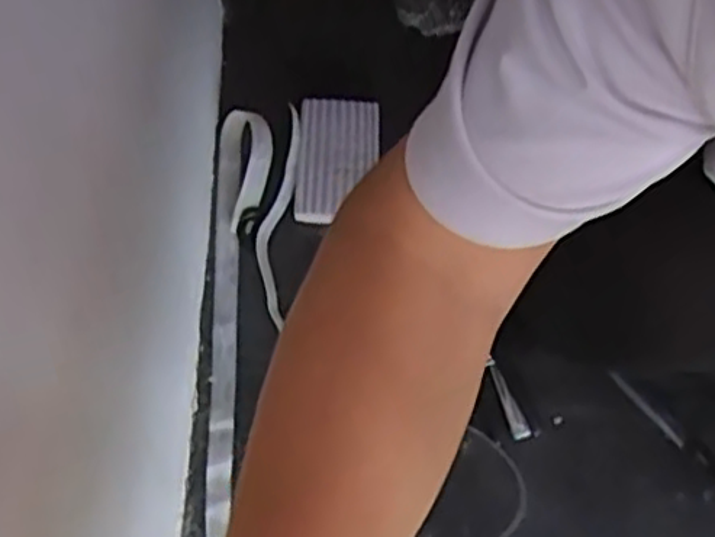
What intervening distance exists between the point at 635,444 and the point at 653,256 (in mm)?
398

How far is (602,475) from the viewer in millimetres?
739

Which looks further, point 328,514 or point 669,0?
point 328,514

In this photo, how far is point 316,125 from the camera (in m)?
0.75

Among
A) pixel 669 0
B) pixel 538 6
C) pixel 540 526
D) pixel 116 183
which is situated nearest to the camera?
pixel 669 0

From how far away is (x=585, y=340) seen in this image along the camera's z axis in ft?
1.35

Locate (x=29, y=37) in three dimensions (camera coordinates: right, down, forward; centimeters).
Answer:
(-13.7, -9.7, 36.1)

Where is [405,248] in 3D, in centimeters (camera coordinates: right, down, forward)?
(1.9, -0.8, 34.0)

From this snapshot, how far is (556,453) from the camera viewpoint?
2.442 feet

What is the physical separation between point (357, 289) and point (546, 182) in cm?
8.5

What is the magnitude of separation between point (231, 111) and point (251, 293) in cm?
16.1

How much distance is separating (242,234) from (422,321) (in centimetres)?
43.8

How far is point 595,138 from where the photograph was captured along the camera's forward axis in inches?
10.84

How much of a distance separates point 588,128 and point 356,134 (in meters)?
0.49

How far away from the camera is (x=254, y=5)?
2.653 feet

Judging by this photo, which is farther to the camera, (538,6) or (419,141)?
(419,141)

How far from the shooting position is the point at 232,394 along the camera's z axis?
2.407ft

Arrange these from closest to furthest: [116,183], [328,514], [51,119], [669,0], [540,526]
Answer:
[669,0] < [328,514] < [51,119] < [116,183] < [540,526]

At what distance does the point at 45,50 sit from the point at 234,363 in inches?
15.95

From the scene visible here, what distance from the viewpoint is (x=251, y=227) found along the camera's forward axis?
74.7cm

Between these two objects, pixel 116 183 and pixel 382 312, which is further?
pixel 116 183

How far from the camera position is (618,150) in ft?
0.92

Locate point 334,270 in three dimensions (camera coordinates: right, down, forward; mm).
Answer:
(-9, 1, 345)
